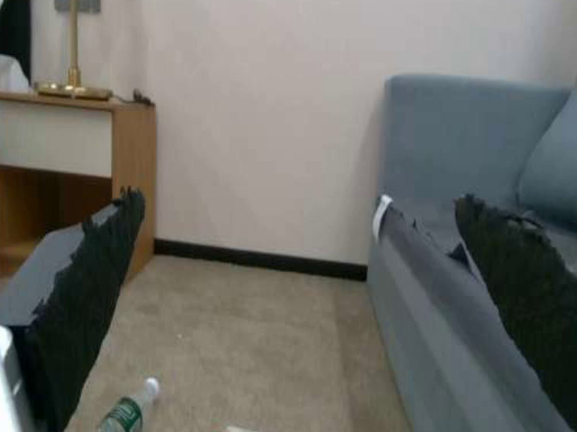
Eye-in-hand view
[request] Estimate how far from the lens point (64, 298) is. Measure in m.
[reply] 0.072 m
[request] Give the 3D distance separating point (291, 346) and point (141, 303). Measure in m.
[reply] 0.462 m
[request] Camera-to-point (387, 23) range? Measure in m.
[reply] 1.316 m
